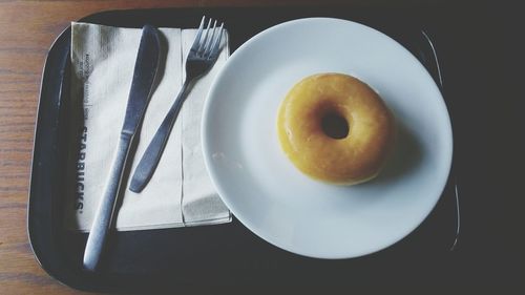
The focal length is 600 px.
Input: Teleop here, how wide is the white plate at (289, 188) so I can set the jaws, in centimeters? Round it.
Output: Roughly 20 centimeters.
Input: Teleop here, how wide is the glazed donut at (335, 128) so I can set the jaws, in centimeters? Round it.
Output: Roughly 9 centimeters.
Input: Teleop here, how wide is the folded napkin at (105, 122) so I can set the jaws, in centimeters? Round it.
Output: Roughly 11 centimeters.
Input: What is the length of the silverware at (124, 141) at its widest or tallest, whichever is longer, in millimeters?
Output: 205 millimeters end to end.
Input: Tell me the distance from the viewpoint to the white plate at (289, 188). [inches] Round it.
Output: 19 inches from the camera.
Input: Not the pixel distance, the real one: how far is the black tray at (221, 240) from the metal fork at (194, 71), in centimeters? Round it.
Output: Estimated: 14 centimeters.
